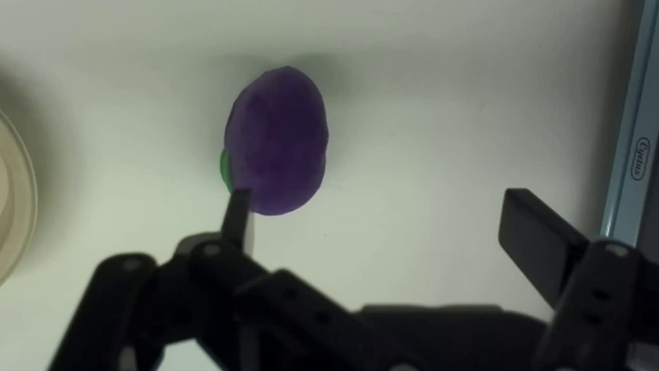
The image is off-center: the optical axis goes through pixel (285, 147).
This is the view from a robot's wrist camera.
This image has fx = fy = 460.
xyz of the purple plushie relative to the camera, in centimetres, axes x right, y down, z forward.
[-0.5, -0.9, 25.0]
